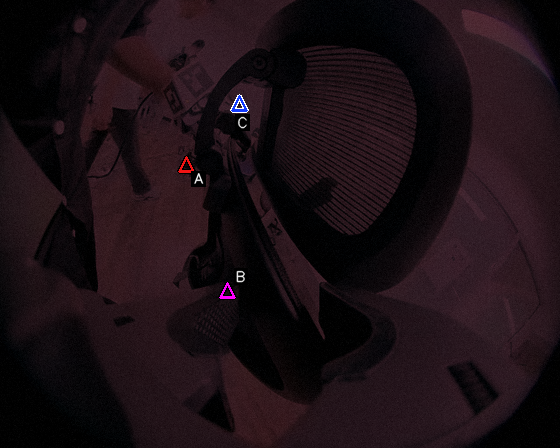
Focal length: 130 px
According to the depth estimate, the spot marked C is 205 cm from the camera.
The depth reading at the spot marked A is 137 cm.
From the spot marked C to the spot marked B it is 323 cm.
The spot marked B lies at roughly 9 cm from the camera.
